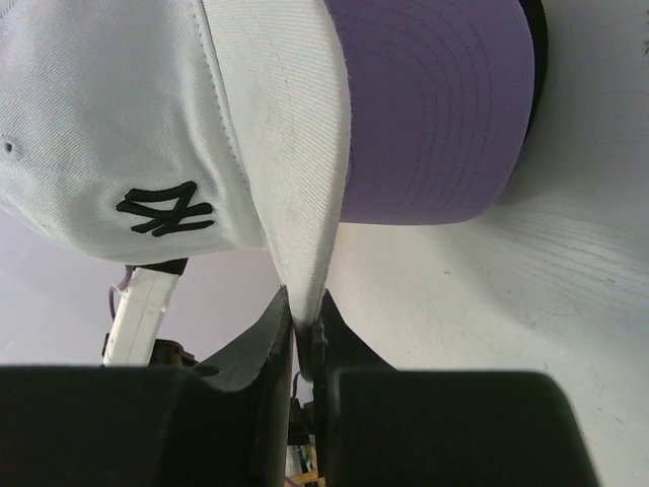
The distance between the lens and the lavender brim seen at (437, 113) is 149 mm.
The estimated depth of the white brim seen at (294, 152) from the camera is 95 mm.
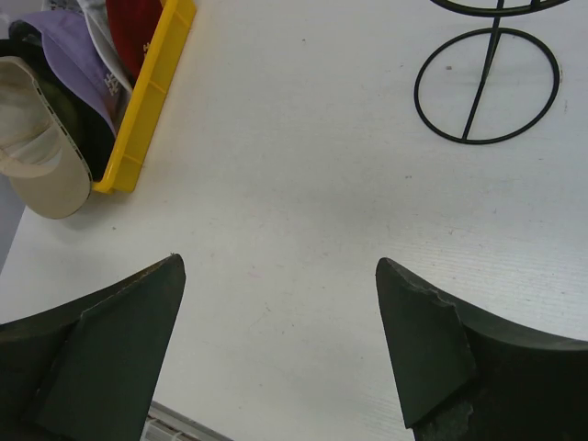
The distance between the lens and the white cap seen at (41, 165) is 573 mm.
The estimated depth of the dark red cap seen at (138, 28) from the camera is 563 mm.
